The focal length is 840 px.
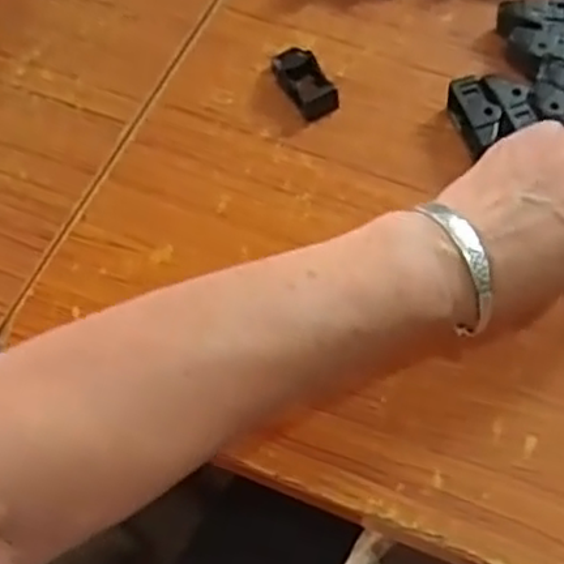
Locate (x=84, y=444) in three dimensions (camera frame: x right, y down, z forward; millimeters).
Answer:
(-69, 57, 302)

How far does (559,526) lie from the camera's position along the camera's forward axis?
1.261 ft

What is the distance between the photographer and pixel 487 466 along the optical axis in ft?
1.326

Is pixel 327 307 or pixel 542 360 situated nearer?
pixel 327 307

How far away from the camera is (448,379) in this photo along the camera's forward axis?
1.399ft

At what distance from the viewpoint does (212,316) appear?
0.344 m

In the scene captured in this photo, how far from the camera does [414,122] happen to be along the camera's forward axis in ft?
1.644

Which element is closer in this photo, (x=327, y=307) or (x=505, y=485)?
(x=327, y=307)

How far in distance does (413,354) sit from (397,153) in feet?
0.418

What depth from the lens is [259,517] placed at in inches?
22.29

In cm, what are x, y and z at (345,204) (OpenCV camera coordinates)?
(3.7, -4.4, 48.6)

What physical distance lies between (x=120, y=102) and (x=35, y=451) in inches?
11.29

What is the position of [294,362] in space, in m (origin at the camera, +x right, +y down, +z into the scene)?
(0.005, 0.033, 0.347)

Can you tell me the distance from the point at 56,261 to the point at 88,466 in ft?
0.658

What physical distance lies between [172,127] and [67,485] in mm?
270

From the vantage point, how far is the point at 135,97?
0.531 m

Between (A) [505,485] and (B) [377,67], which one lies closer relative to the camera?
(A) [505,485]

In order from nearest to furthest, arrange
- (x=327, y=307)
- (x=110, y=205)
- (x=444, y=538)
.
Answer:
(x=327, y=307) → (x=444, y=538) → (x=110, y=205)

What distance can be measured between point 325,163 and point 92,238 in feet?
0.452

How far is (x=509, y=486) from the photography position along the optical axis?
39.8cm

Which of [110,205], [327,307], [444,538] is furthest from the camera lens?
[110,205]

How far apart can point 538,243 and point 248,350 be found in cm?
14.0

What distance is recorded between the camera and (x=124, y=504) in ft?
1.076
